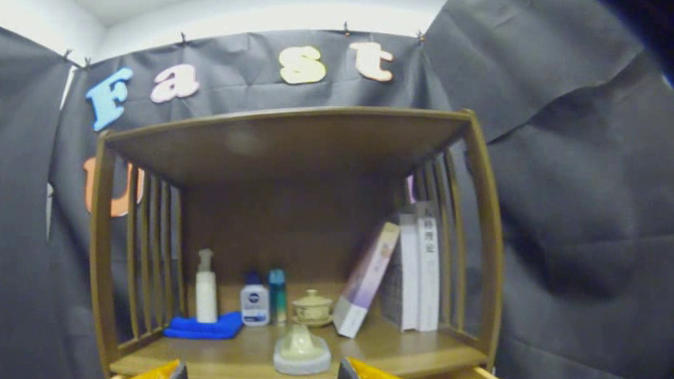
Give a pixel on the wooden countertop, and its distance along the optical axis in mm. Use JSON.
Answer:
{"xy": [231, 364], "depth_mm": 337}

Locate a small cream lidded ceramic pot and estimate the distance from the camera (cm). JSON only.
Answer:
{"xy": [313, 308], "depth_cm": 56.3}

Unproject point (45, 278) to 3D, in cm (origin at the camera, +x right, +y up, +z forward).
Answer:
(-109.5, -33.3, 71.1)

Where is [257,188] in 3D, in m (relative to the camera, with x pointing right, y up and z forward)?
(-0.184, 0.006, 0.695)

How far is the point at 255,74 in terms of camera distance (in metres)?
1.210

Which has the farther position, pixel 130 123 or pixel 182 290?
pixel 130 123

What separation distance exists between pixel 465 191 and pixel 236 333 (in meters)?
0.924

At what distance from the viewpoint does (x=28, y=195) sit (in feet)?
2.341

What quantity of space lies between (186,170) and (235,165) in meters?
0.098

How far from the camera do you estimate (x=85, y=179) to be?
0.936m

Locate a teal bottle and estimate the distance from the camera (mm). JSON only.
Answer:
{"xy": [277, 297], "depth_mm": 609}

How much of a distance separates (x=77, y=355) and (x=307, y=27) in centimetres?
207.6

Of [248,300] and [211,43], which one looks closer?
[248,300]

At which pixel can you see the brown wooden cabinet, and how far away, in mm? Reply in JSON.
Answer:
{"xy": [289, 146], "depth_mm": 493}

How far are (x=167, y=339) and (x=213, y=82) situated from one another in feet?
3.785

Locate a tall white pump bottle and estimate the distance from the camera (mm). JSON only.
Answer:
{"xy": [204, 288], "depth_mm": 571}

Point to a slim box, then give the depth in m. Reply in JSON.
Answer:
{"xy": [364, 279], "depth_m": 0.507}

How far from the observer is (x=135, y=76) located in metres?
1.127

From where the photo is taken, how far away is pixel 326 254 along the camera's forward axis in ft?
2.214

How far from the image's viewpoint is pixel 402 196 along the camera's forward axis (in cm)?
71.7

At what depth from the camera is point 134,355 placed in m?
0.312

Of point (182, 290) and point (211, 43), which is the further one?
point (211, 43)

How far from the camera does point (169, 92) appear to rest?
1121 millimetres
